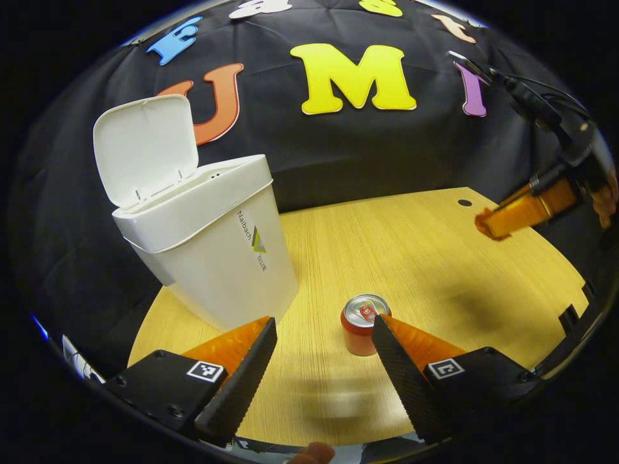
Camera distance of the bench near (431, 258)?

Somewhere near 377 millimeters.

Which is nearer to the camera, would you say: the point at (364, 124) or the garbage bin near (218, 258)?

Going with the garbage bin near (218, 258).

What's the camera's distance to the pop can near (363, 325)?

The pop can near (363, 325) sits about 186 millimeters away.

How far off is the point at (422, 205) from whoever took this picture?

The depth is 574 millimeters.

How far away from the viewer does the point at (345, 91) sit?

421 millimeters.

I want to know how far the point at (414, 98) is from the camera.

Its depth is about 421 millimeters.

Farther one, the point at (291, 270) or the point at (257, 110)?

The point at (257, 110) is further.

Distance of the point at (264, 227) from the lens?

The point at (264, 227) sits about 261 millimeters away.

